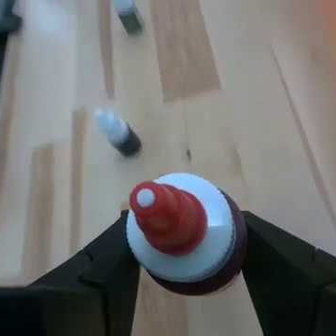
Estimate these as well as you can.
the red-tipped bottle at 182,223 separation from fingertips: 4 centimeters
